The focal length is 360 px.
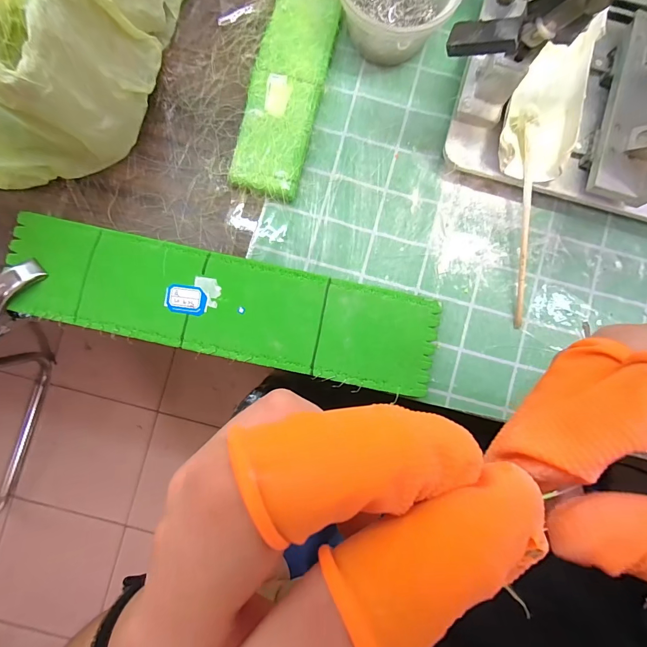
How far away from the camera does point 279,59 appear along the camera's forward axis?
1.002ft

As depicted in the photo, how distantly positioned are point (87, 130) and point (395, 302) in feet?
0.869

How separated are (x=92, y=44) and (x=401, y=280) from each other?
0.279 meters

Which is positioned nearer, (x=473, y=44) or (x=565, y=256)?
(x=473, y=44)

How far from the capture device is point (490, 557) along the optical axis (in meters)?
0.066

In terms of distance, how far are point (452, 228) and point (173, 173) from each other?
0.798 feet

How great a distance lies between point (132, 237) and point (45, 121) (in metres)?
0.089

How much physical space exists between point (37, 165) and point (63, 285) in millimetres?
91

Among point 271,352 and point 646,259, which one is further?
point 646,259

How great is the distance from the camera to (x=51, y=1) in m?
0.218

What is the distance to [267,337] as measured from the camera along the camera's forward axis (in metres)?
0.283

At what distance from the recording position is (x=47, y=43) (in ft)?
0.721

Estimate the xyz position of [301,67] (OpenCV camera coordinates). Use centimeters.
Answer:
(-1.9, -21.6, 30.6)

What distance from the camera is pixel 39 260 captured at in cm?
28.5

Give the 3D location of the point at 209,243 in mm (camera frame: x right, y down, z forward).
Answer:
(-97, -68, 302)

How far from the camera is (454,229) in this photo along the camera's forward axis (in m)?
0.309

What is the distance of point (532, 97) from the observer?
300mm

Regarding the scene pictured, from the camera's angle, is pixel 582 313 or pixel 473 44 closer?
pixel 473 44

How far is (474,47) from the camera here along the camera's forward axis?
0.226 m

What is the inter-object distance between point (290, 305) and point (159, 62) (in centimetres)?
23.7

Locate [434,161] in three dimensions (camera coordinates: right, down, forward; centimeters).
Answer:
(9.5, -14.0, 31.3)
